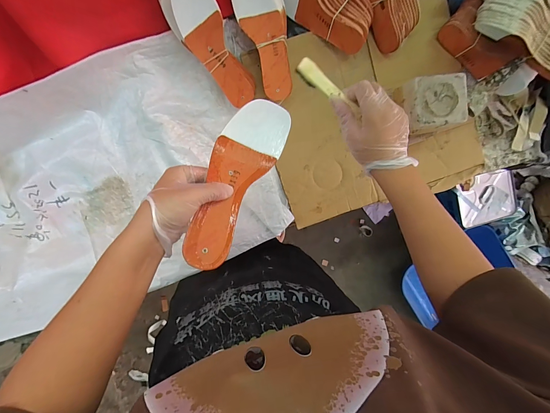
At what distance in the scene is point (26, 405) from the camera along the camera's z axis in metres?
0.25

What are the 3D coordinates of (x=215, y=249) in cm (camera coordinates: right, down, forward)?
(-7.3, 5.2, 34.1)

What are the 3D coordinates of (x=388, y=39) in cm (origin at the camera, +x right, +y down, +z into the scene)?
(25.6, -37.8, 63.6)

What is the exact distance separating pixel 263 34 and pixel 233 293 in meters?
0.51

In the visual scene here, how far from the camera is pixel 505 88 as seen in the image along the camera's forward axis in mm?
711

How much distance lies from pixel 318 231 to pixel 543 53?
103.3cm

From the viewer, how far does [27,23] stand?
1.553 ft

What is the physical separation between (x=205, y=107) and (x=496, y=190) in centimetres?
126.5

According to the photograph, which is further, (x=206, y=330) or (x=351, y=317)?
(x=206, y=330)

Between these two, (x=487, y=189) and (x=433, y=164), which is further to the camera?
(x=487, y=189)

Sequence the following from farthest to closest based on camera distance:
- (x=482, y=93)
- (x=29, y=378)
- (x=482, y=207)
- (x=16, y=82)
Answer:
(x=482, y=207)
(x=482, y=93)
(x=16, y=82)
(x=29, y=378)

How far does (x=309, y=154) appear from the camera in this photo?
0.67 metres

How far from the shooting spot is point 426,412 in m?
0.18

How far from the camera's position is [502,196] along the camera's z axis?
1220 millimetres

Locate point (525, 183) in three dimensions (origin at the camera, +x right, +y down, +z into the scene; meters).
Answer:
(1.160, -0.108, 1.307)

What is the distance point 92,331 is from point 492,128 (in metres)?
0.93

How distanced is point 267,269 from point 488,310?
0.35 metres

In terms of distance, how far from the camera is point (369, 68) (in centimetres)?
67.6

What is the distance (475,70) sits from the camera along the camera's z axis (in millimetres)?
697

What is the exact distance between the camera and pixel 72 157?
0.62m

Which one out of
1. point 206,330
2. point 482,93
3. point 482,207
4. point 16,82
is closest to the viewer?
point 206,330

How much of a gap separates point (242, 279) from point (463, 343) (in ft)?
1.07

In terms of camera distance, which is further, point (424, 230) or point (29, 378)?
point (424, 230)
